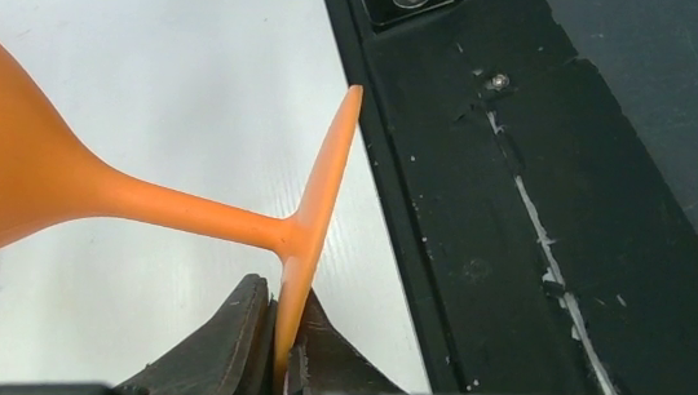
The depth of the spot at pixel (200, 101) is 0.438 m.
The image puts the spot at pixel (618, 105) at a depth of 0.348 m.
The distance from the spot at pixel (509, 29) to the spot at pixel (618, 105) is 0.093 m.
